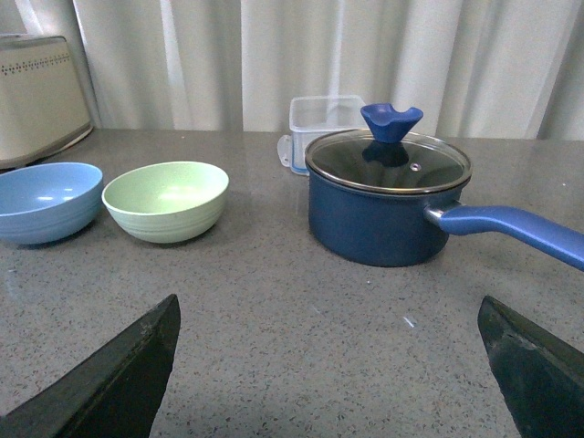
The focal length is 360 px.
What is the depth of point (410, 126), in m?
0.346
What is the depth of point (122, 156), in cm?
63.1
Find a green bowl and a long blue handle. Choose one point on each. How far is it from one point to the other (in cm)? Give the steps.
Green bowl: pixel (162, 203), depth ≈ 44.6 cm
Long blue handle: pixel (554, 239), depth ≈ 23.9 cm
Offset across the image ≈ 33.5 cm
Depth offset = 44.6 - 23.9 = 20.7 cm
Straight-line distance = √(offset across the image² + depth offset²) = √(33.5² + 20.7²) = 39.4 cm
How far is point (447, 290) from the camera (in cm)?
33.4
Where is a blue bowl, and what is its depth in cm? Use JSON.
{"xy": [35, 200], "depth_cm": 44.0}
